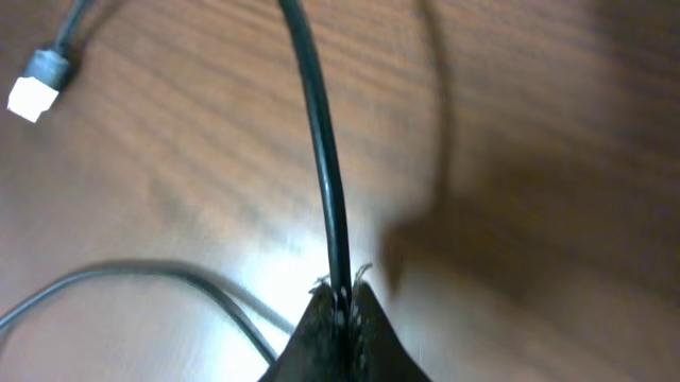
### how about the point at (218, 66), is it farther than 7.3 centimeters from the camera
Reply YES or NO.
YES

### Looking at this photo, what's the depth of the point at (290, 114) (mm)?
131 millimeters

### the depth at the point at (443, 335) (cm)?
11.7 centimeters

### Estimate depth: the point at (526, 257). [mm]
109 millimeters

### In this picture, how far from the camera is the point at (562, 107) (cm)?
10.6 centimeters

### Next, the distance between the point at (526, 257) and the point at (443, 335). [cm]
3.8 centimeters

